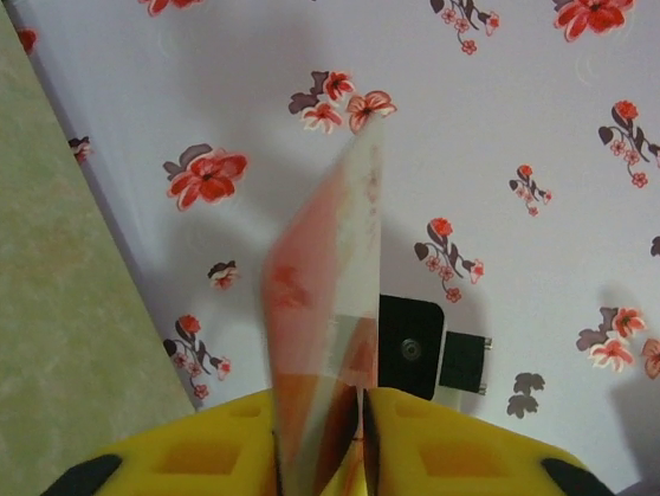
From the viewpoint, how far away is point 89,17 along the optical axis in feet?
2.106

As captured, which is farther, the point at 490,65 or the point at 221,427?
the point at 490,65

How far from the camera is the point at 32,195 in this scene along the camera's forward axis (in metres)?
0.468

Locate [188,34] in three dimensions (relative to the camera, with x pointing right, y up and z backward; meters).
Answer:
(-0.199, 0.300, -0.640)

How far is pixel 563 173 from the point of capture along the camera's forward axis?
638 mm

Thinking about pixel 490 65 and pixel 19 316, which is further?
pixel 490 65

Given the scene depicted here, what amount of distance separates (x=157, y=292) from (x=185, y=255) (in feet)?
0.215

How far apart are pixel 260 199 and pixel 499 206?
0.330m

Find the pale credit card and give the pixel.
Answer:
(324,272)

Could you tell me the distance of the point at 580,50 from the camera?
2.084ft

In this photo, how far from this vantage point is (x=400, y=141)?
0.640 meters

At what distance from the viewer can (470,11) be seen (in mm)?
636

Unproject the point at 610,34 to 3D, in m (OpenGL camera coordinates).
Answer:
(0.389, 0.295, -0.634)

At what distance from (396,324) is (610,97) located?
62.1cm

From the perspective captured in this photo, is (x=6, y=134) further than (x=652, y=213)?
No

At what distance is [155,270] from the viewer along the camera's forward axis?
2.125 ft

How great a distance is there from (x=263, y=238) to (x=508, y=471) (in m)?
0.596

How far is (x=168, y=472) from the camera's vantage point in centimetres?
6.4
